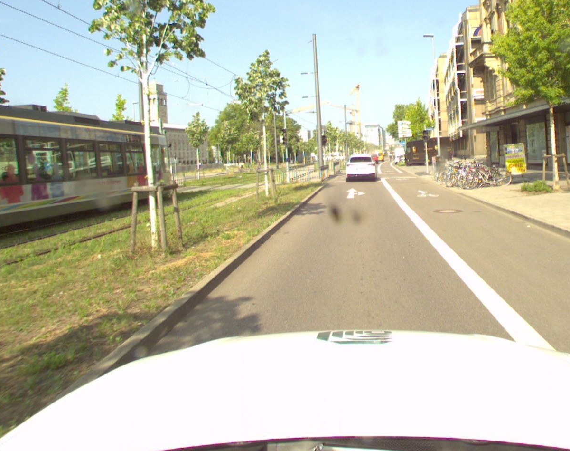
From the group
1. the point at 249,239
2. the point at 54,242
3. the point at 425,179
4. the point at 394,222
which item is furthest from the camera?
the point at 425,179

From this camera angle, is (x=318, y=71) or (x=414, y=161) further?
(x=414, y=161)

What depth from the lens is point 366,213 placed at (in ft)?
39.7

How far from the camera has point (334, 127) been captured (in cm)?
4897

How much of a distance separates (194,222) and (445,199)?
7.78 m

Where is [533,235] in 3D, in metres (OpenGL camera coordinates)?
(4.54, -0.22, -7.92)

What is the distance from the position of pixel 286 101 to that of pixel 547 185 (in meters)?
10.2

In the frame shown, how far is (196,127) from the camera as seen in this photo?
41.2 meters

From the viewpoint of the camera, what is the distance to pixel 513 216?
10.2 meters

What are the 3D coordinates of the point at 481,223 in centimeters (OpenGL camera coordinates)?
(425, 2, -947)

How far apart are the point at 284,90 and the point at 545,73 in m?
9.41

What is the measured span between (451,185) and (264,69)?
30.6ft

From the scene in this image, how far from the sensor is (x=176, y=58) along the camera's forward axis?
7584 millimetres

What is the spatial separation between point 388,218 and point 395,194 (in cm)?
678

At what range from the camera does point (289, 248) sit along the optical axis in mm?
7776

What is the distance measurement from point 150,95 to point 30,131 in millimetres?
7193

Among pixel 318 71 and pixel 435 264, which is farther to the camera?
pixel 318 71

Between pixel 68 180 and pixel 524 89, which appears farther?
pixel 68 180

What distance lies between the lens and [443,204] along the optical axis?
13.3 metres

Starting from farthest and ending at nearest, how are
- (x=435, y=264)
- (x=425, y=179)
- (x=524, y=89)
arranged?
1. (x=425, y=179)
2. (x=524, y=89)
3. (x=435, y=264)

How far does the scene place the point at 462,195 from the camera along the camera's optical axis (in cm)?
1571

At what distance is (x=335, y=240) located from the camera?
843cm

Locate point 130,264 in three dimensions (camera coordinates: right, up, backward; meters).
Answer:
(-2.20, -0.52, -7.32)
